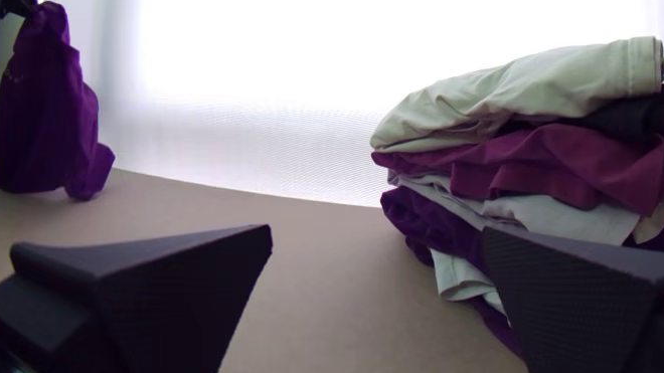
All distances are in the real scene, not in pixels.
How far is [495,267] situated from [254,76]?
646 mm

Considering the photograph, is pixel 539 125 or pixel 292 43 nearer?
pixel 539 125

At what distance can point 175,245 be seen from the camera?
71mm

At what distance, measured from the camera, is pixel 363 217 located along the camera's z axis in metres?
0.539

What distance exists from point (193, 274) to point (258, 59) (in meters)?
0.645

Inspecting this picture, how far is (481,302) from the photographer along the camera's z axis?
296 mm

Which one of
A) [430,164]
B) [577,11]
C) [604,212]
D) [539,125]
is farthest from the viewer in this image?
[577,11]

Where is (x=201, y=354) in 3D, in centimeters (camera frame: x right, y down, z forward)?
(-3.2, 4.1, 7.3)

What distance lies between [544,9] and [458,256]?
501 millimetres

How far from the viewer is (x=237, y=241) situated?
0.091m

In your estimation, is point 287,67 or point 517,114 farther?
point 287,67

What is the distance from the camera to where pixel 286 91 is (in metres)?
0.651

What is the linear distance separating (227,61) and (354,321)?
57.5 cm

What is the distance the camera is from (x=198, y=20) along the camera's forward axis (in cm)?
65.6

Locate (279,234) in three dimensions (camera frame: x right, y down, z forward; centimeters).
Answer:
(-7.4, 6.8, 47.8)

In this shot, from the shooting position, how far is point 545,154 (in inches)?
8.34

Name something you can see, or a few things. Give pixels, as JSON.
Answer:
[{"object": "t-shirt", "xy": [44, 119]}]

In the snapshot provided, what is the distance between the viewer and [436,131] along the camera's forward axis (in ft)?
1.063
